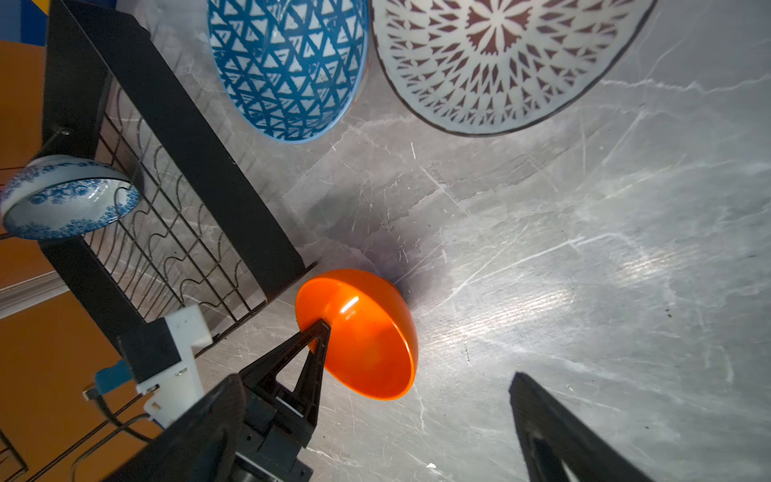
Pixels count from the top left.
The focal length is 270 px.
Query: Going by the image alone, is the white lattice bowl at (500, 62) on the right or the left of the blue triangle bowl at (287, 70)?
Result: right
Query: Would going 26cm forward take the gripper's fingertips beyond the blue triangle bowl at (287, 70)?
Result: yep
Query: Which vertical image direction should the gripper follow to line up with the blue triangle bowl at (287, 70)?
Result: up
